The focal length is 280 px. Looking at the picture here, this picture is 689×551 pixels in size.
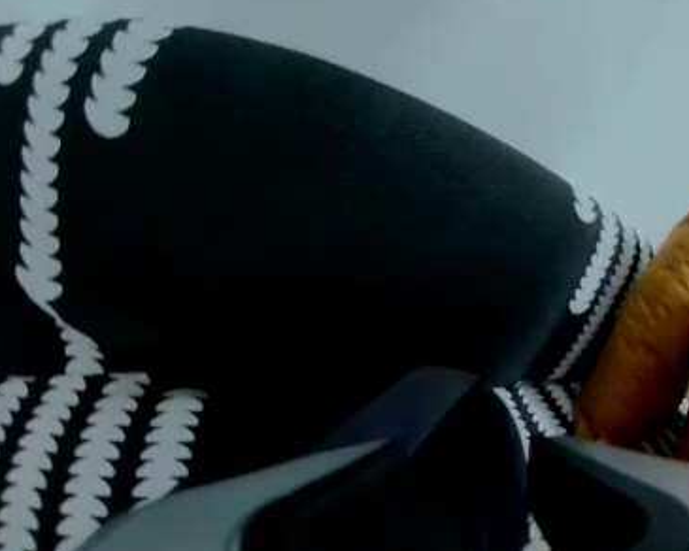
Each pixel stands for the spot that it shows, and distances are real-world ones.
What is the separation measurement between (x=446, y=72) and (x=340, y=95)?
0.11 metres

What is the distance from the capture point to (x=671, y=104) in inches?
7.85

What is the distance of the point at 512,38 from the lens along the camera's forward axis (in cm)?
20.7

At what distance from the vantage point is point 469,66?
0.754 ft

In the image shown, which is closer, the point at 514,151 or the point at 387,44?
the point at 387,44

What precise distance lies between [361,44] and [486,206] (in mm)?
189

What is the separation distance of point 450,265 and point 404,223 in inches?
2.48

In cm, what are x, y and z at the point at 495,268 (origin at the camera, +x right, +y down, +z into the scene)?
(15.4, -0.9, 26.8)

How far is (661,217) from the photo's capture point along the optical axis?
31.0 cm

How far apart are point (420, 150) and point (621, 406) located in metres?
0.42

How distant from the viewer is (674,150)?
235 mm

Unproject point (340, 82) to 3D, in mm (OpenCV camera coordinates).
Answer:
(-12, -154, 216)

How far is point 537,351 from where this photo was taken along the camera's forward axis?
0.33 meters

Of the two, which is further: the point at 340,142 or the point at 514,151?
the point at 514,151

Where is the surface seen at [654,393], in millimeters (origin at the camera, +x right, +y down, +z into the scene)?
(391, 157, 204)

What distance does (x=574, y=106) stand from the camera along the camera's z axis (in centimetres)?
23.6

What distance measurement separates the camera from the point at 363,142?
0.22 metres

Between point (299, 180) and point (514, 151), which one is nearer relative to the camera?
point (299, 180)

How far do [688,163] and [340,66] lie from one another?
1.895 ft

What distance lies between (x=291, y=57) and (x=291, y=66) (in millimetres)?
12

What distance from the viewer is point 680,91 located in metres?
0.18
